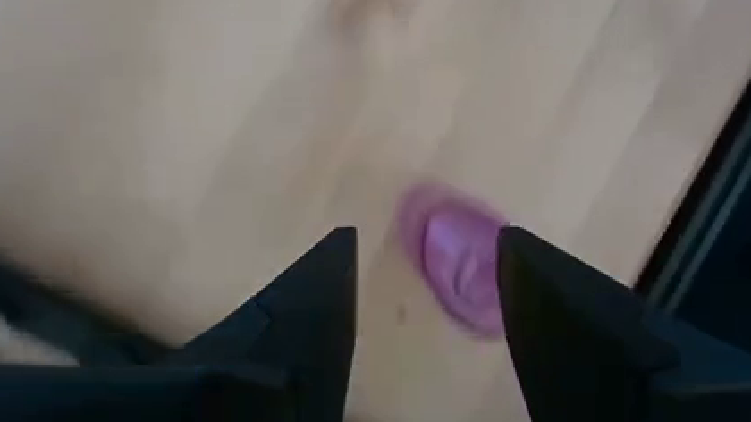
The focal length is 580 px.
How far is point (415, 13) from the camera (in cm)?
31.7
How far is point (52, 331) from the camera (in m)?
0.290
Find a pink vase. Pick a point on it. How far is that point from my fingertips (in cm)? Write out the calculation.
Where the fingertips would meet: at (425, 250), depth ≈ 11.0 cm
Pink vase: at (455, 260), depth ≈ 33.2 cm
Ahead = object depth − fingertip depth = 33.2 − 11.0 = 22.2 cm
Right of the fingertips ≈ 3.8 cm
Down from the fingertips ≈ 4.4 cm
Distance = √(ahead² + right² + down²) = √(22.2² + 3.8² + 4.4²) = 22.9 cm
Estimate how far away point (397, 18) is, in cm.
31.6
